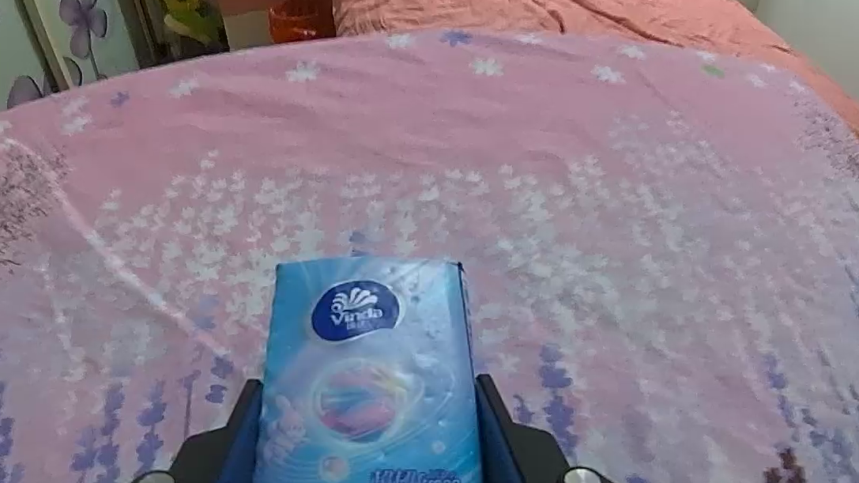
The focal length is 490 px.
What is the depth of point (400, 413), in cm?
9.8
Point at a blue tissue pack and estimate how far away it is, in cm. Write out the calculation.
Location: (367, 420)
Opposite edges: (264, 394), (475, 403)
Apparent size = √((475 - 264)² + (403 - 394)²) = 211 px
Real size ≈ 4.6 cm
Depth = focal length · real size / apparent size = 490 · 4.6 / 211 = 10.7 cm
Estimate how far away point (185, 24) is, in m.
1.699
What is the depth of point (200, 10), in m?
1.667
